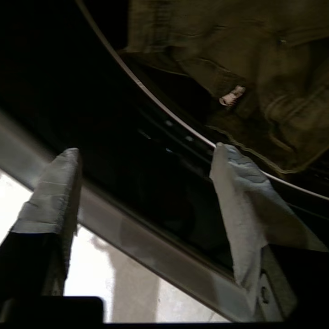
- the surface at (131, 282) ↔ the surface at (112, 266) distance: 5.1 centimetres.
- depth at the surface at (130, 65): 26.6 centimetres.
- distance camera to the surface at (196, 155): 28.4 centimetres.
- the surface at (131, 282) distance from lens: 60.7 centimetres.
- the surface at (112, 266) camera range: 60.1 centimetres.
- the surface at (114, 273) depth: 60.1 centimetres.
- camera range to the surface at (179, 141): 28.2 centimetres.
